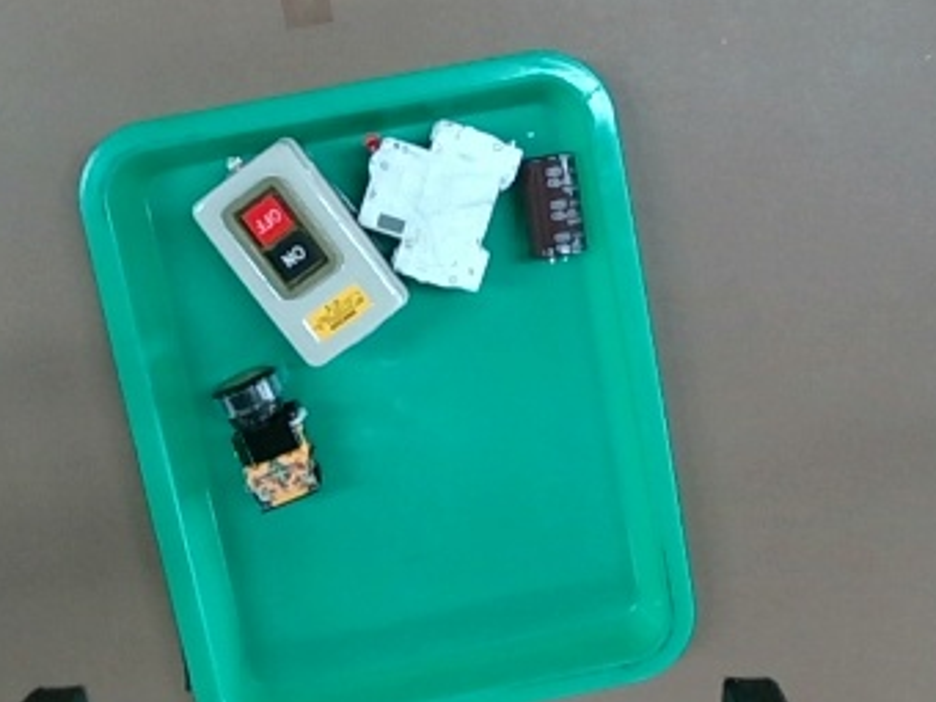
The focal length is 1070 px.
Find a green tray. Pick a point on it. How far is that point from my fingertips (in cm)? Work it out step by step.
Where the fingertips would meet: pixel (413, 701), depth: about 16.4 cm
Green tray: pixel (485, 554), depth: about 57.3 cm
Ahead = object depth - fingertip depth = 57.3 - 16.4 = 40.9 cm
Right of the fingertips: about 1.3 cm
Down from the fingertips: about 7.6 cm
Total distance = sqrt(ahead^2 + right^2 + down^2) = sqrt(40.9^2 + 1.3^2 + 7.6^2) = 41.6 cm
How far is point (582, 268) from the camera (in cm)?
55.5
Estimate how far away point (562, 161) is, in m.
0.52
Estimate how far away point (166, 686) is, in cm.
57.3
